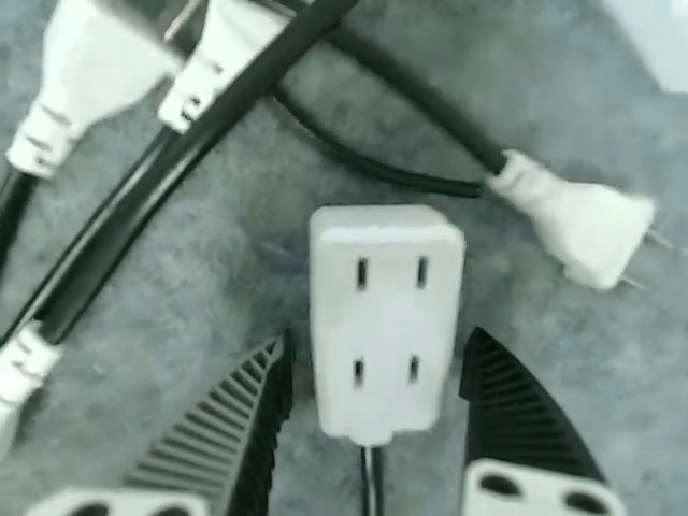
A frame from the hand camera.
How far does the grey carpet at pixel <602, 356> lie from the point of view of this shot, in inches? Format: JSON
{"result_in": 4.4}

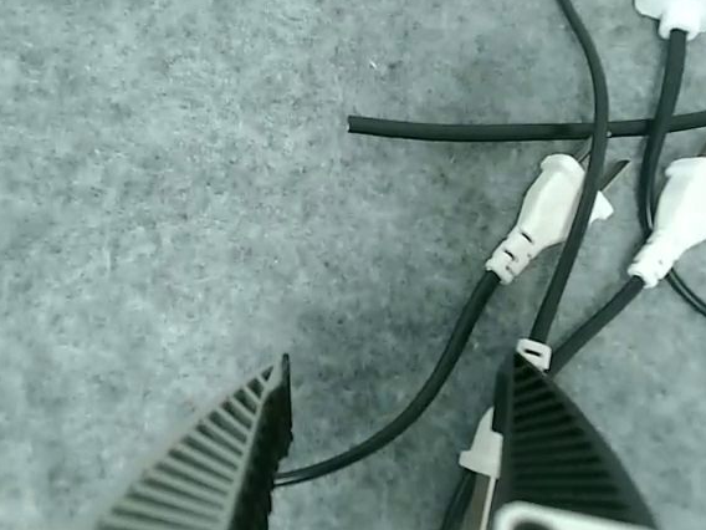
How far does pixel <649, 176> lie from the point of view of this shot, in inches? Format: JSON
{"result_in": 5.8}

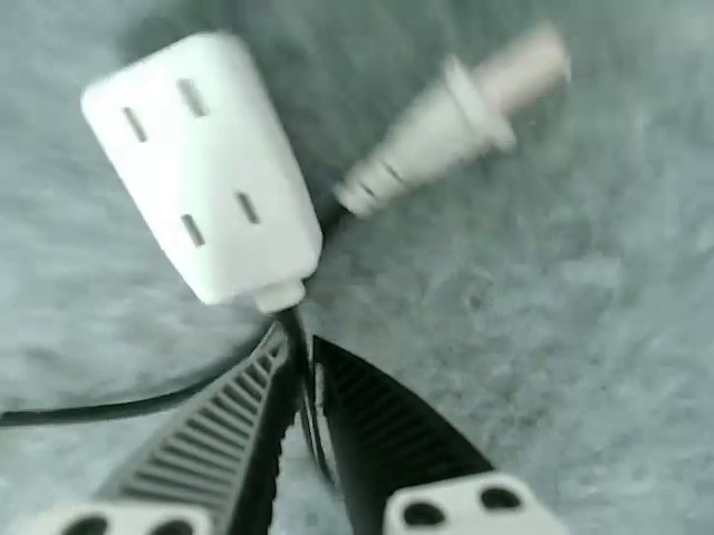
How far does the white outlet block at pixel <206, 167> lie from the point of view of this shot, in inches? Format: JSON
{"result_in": 3.6}

